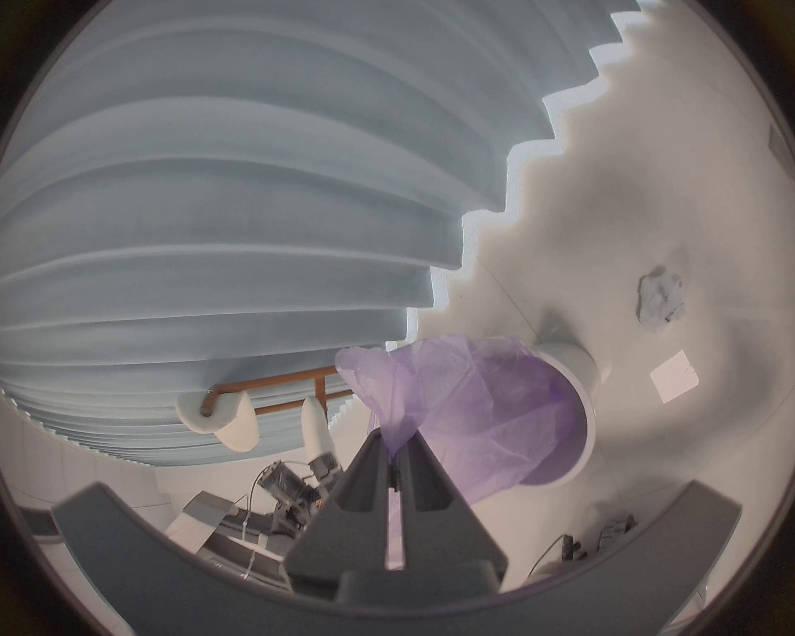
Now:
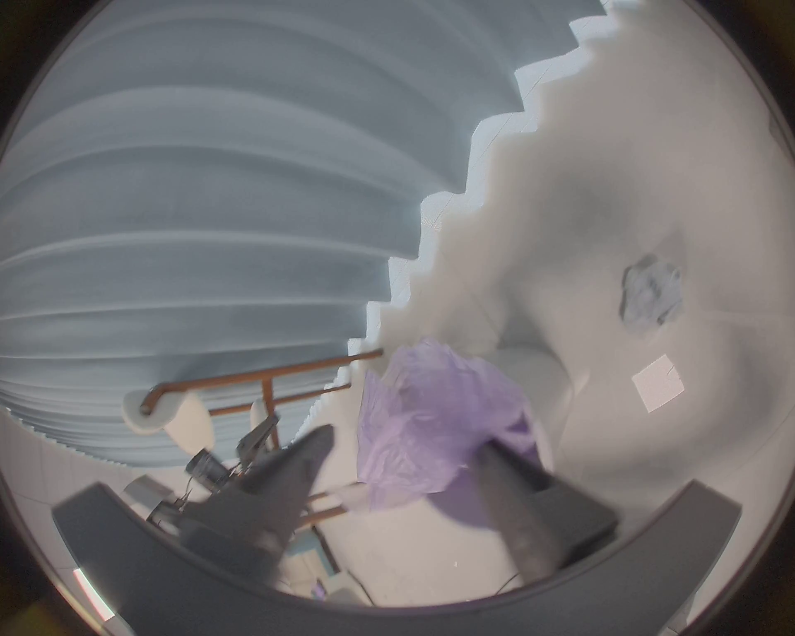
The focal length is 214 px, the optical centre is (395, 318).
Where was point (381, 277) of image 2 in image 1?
[424, 285]
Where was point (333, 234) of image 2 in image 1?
[392, 247]
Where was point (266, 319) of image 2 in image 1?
[316, 324]
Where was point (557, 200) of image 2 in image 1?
[582, 218]
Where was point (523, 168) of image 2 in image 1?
[552, 188]
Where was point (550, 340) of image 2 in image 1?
[578, 337]
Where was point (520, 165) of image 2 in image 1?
[550, 186]
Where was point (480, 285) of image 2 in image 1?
[516, 291]
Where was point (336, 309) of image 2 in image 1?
[379, 314]
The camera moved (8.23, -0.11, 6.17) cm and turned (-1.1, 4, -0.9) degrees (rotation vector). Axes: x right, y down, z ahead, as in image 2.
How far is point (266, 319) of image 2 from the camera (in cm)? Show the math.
Match in image 1: (316, 324)
Lens distortion: too large to triangulate
Estimated depth ≈ 55.7 cm
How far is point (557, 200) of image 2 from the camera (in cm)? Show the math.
Match in image 1: (582, 218)
Lens distortion: too large to triangulate
Estimated depth ≈ 28.9 cm
